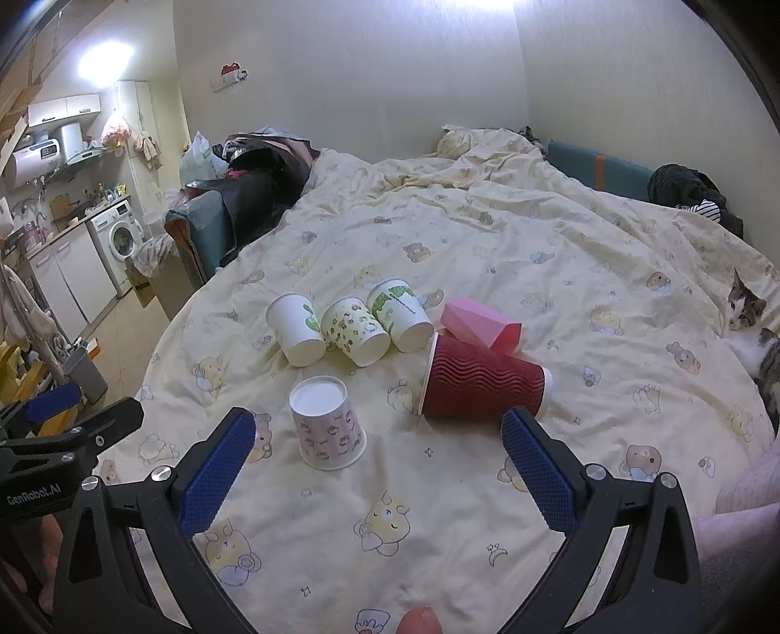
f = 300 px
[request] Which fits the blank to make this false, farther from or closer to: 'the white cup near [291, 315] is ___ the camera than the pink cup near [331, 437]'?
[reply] Closer to
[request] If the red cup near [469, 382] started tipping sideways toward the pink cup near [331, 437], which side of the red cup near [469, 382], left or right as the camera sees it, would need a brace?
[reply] Left
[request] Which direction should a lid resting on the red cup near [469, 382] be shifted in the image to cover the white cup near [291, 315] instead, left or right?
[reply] Left
